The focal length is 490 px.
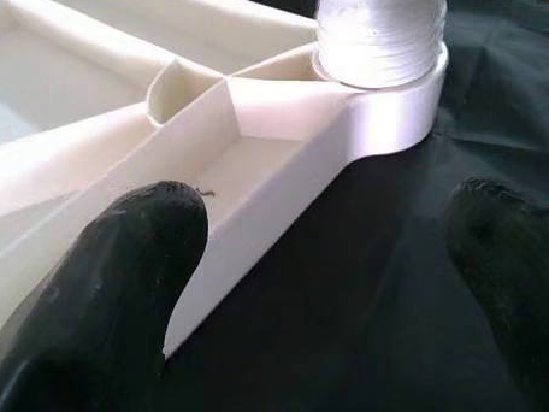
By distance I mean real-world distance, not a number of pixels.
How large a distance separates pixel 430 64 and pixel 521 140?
65mm

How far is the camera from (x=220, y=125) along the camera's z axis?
0.21 meters

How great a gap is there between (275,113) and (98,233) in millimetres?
151

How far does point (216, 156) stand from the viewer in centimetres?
21.7

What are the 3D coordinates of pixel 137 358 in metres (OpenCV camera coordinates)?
(-0.019, 0.021, 0.068)

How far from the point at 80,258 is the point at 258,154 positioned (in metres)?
0.15

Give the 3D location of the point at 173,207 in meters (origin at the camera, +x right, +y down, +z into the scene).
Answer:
(-0.017, 0.000, 0.085)

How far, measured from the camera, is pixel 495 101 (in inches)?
9.62

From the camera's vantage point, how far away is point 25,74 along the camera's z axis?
29.1 cm

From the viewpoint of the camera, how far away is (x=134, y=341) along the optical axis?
0.221ft

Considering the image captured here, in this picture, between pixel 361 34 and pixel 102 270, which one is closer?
pixel 102 270

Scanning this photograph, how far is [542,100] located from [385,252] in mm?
122

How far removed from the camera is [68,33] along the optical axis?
293 mm

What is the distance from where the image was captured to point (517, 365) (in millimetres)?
75

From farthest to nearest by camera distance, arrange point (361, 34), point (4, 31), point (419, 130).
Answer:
point (4, 31) → point (419, 130) → point (361, 34)

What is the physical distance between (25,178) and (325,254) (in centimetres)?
13.3

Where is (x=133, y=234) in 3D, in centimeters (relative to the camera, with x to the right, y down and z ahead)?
(-2.1, 0.4, 7.4)

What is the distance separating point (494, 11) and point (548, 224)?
26.5 centimetres

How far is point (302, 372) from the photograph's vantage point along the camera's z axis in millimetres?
175

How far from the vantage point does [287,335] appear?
0.18m

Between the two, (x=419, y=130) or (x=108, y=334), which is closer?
(x=108, y=334)

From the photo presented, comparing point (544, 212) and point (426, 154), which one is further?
point (426, 154)

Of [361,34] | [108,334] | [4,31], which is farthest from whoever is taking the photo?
[4,31]
